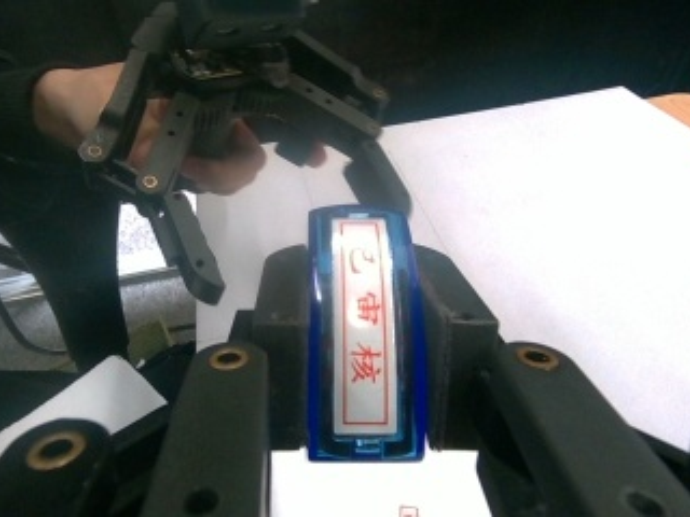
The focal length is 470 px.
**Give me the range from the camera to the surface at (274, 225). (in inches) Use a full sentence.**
Looking through the camera, the surface at (274, 225) is about 16.1 inches away.

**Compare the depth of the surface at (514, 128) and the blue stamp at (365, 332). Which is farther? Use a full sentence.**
Of the surface at (514, 128) and the blue stamp at (365, 332), the one farther from the camera is the surface at (514, 128).

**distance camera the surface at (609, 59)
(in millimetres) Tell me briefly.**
The surface at (609, 59) is at a depth of 1159 millimetres.

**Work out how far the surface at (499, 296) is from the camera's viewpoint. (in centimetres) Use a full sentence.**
The range from the camera to the surface at (499, 296) is 34.4 centimetres.

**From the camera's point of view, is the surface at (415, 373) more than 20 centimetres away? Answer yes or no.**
no

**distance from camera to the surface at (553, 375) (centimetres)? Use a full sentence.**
The camera is separated from the surface at (553, 375) by 6.9 centimetres.

